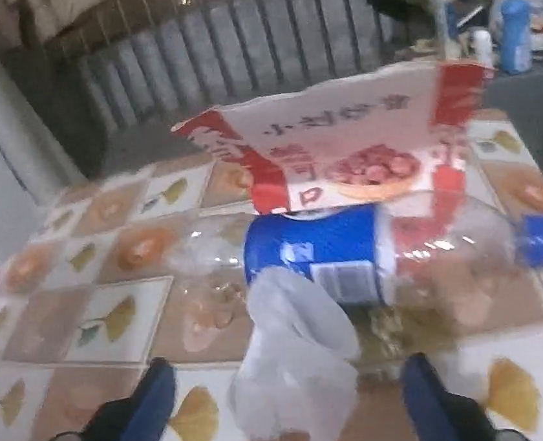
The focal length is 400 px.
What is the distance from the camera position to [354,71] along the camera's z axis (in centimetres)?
215.6

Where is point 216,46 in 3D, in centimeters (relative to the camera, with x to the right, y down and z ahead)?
(-32.0, -99.5, 211.3)

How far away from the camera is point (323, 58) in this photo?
213.2 cm

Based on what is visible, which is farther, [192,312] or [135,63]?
[135,63]

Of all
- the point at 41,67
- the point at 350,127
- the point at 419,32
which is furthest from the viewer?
the point at 41,67

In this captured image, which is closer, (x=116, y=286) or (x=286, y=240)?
(x=286, y=240)

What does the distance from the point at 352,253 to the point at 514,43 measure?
0.775m

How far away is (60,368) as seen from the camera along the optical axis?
0.284 meters

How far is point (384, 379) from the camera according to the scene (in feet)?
0.685

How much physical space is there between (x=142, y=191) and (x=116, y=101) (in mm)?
2104

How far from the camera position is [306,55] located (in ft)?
6.986

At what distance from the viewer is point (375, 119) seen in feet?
0.753

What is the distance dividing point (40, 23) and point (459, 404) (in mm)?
1983

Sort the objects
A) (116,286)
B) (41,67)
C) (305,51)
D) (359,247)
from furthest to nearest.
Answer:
1. (305,51)
2. (41,67)
3. (116,286)
4. (359,247)

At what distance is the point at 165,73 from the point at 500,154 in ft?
7.192

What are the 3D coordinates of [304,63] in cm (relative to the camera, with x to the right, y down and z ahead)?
(17.7, -90.6, 215.7)

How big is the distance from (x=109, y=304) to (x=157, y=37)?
2.131 m

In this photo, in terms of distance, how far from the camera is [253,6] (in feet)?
6.467

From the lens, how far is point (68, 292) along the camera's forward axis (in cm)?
36.6

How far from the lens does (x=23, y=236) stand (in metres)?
1.260

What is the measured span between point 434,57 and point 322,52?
1.394 meters

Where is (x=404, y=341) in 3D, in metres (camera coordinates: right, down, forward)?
(0.081, 0.072, 0.224)

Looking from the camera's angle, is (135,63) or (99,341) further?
(135,63)
